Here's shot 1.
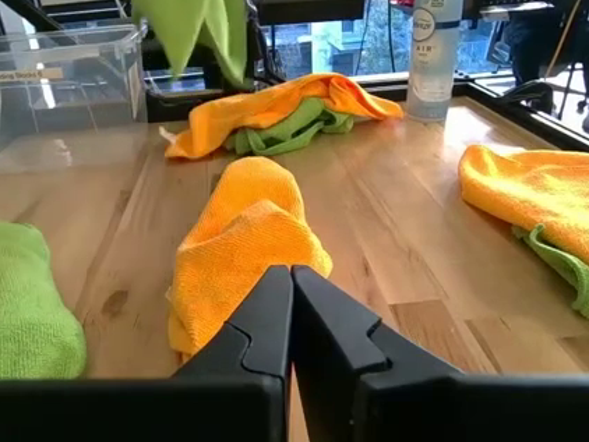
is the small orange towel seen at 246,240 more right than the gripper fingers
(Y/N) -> N
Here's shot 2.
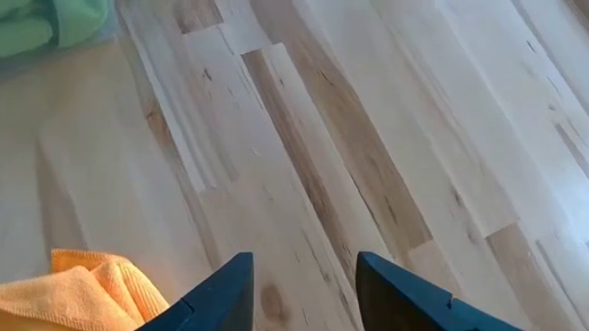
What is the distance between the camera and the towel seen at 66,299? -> 9.5 inches
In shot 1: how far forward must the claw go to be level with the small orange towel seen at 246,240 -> 6.9 inches
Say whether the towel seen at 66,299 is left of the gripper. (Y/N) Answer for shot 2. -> Y
